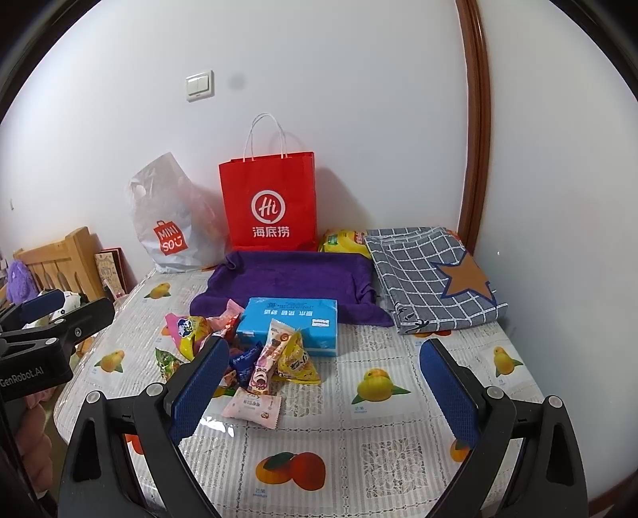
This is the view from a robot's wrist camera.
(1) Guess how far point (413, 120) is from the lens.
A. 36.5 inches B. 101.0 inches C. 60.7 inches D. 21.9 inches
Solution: D. 21.9 inches
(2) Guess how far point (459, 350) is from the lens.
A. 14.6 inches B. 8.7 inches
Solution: A. 14.6 inches
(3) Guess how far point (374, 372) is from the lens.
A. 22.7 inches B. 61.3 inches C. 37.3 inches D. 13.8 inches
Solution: D. 13.8 inches
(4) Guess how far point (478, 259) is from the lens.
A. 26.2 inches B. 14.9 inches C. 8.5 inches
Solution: A. 26.2 inches
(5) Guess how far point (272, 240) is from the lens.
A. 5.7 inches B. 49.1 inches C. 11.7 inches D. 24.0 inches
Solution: D. 24.0 inches
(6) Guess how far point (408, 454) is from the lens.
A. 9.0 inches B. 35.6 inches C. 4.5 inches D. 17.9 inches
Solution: A. 9.0 inches
